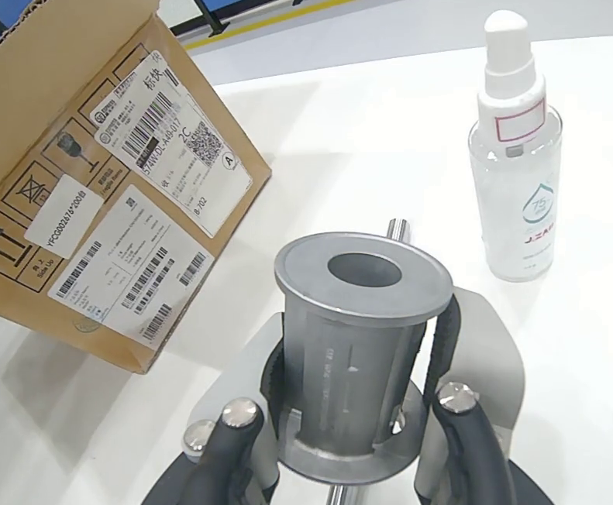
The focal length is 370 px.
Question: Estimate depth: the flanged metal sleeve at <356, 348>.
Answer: Around 9 centimetres.

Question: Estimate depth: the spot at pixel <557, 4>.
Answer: Around 135 centimetres.

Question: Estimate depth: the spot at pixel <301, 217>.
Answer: Around 34 centimetres.

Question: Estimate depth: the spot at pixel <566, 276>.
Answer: Around 20 centimetres.

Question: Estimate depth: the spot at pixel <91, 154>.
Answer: Around 28 centimetres.

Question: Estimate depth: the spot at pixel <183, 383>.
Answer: Around 30 centimetres.

